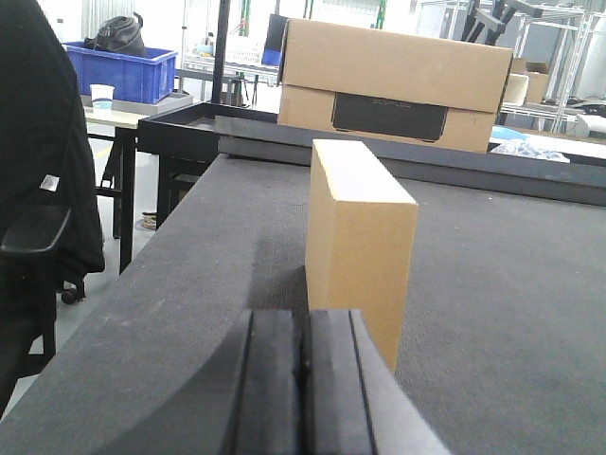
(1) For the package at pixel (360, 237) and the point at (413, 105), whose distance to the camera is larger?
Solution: I'd go with the point at (413, 105).
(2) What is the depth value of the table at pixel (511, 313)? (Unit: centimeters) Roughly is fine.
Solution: The depth is 51 centimeters.
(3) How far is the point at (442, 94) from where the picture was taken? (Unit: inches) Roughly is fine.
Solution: 39 inches or so.
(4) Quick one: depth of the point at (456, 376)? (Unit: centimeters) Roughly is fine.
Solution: It's about 39 centimeters away.
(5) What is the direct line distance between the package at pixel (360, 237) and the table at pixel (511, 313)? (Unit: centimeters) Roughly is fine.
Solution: That's roughly 30 centimeters.
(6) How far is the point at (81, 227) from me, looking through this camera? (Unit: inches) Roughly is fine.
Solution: It's 42 inches away.
